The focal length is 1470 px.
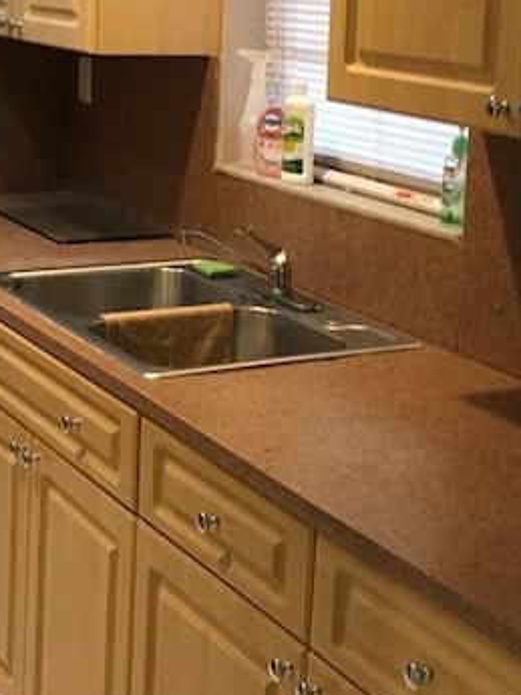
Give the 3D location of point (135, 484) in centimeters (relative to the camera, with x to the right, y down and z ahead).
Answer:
(-19, 21, 231)

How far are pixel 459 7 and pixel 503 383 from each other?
65 centimetres

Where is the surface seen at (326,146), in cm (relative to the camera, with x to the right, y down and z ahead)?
(14, -42, 304)

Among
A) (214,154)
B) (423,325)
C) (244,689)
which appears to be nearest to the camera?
(244,689)

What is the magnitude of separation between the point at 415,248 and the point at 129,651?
32.5 inches

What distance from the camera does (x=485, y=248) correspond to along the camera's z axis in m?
2.41

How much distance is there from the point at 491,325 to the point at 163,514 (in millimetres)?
620

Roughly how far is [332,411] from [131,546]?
0.41 metres

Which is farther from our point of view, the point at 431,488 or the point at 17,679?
the point at 17,679

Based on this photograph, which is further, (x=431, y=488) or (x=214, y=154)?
(x=214, y=154)

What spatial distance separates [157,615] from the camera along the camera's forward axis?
2292 mm

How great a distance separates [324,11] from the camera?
9.77 feet

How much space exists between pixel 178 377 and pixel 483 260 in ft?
1.77

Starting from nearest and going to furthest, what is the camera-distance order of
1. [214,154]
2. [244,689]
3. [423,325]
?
[244,689]
[423,325]
[214,154]

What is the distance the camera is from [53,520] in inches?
104

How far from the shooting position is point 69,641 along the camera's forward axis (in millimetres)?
2615

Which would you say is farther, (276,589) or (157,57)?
(157,57)

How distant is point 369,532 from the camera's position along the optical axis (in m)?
1.75

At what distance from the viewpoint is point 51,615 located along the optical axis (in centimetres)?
269

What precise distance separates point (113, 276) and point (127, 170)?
0.64 meters

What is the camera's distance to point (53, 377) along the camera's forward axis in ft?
8.42

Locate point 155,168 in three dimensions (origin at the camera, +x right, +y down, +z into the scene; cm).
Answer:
(-25, -43, 348)

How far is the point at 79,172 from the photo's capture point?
3.92 metres
